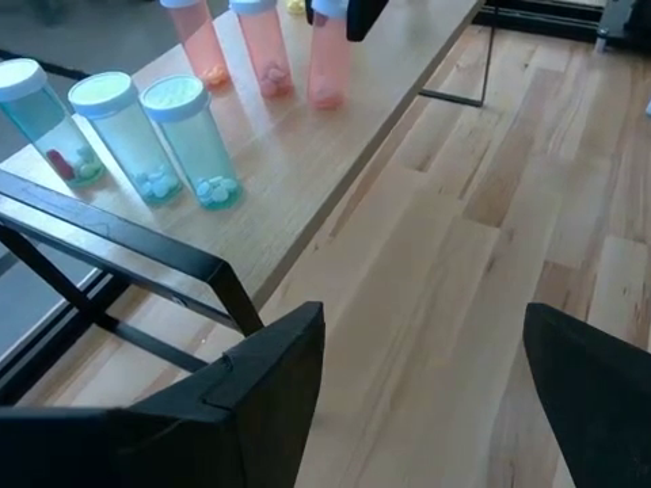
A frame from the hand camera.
For the white cap at (175, 99), what's the left/right correction for the gripper?
4.2 inches left

For the bottle at (12, 86), what's the left/right correction for the gripper?
7.2 inches left

What's the forward offset of the bottle at (12, 86) from the fingertips along the tool axis?
4.4 inches

Suppose you drive the end effector forward by 9 inches. Would you still come up short of the white cap at (175, 99)? Reply YES or NO.
NO

